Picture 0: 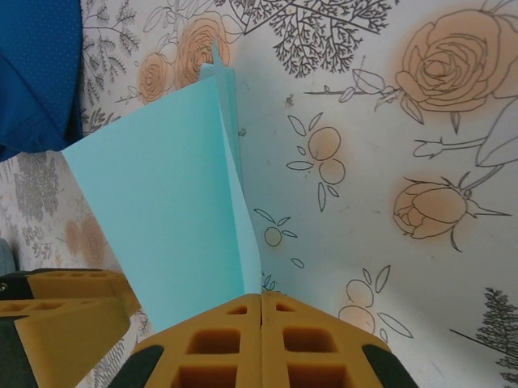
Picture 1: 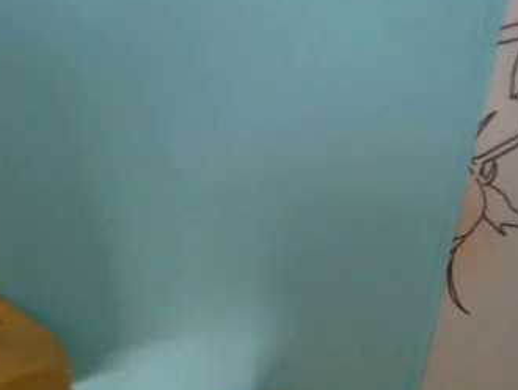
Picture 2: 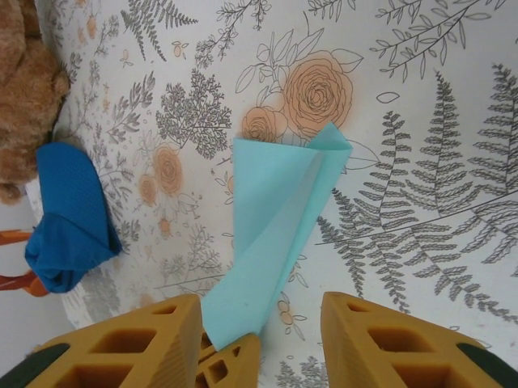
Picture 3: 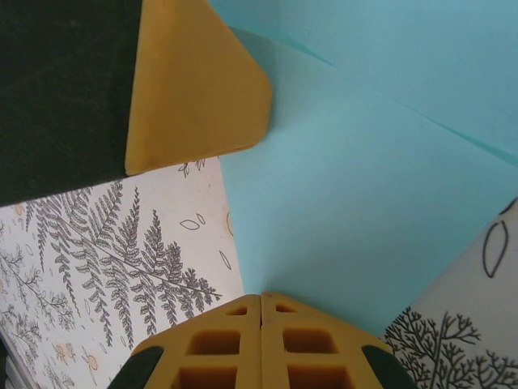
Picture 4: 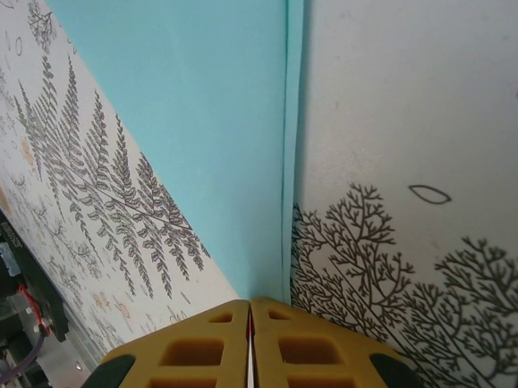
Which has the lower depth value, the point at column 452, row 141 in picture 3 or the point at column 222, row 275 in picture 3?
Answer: The point at column 452, row 141 in picture 3.
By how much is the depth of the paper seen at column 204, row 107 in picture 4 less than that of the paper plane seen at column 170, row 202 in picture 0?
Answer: 2.1 inches.
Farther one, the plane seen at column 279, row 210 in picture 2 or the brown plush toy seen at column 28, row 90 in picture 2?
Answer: The brown plush toy.
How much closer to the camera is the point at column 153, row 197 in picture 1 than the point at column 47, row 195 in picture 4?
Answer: 4.2 inches.
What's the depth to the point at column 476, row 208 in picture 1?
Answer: 2.5 inches.
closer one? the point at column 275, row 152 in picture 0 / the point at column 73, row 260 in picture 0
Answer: The point at column 275, row 152 in picture 0.
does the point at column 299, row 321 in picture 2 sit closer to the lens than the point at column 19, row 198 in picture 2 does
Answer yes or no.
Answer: Yes.
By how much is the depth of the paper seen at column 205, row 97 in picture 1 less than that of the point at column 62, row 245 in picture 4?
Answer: 5.5 inches.
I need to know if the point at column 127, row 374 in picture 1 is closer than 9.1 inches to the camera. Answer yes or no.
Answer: Yes.
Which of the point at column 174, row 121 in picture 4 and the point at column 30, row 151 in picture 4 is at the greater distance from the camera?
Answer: The point at column 30, row 151 in picture 4.
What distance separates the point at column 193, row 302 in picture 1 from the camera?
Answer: 3.8 inches.
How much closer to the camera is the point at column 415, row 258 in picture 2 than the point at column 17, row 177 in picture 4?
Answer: 3.9 inches.
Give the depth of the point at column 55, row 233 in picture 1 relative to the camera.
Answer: 4.7 inches.
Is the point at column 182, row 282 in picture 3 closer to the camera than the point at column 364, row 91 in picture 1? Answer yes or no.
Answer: No.
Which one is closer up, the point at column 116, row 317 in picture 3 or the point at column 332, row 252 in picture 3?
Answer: The point at column 332, row 252 in picture 3.
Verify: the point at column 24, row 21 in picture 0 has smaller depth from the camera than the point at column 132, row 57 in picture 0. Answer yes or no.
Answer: No.
